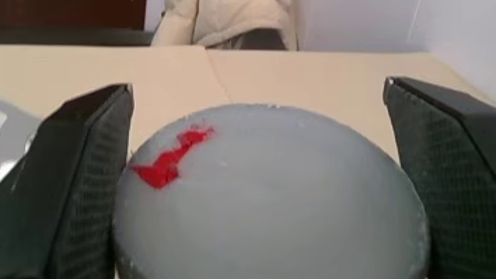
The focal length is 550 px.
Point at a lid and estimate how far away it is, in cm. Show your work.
Position in the image: (269, 237)
Edge pixels: (115, 242), (429, 242)
Size in pixels = 429 - 115 = 314 px
Real size ~ 4.5 cm
Depth = focal length * real size / size in pixels = 550 * 4.5 / 314 = 7.9 cm
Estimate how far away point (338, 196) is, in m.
0.084
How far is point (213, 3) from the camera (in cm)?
131.7
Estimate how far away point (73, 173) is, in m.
0.069
